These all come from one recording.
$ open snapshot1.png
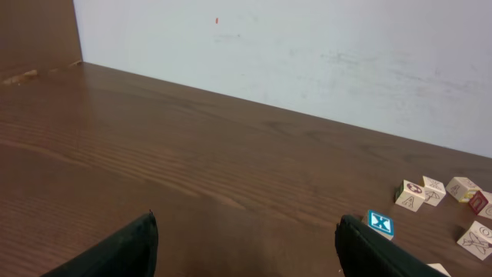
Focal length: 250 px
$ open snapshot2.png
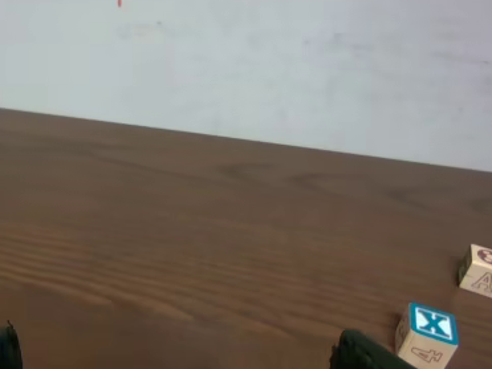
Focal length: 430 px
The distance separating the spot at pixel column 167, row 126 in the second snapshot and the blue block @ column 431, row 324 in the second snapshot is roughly 16.5 inches.
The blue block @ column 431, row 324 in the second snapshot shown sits 12.2 inches from the camera.
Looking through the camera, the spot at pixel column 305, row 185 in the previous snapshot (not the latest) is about 15.1 inches away.
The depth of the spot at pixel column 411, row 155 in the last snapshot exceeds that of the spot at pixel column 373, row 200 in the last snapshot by 3.8 inches.
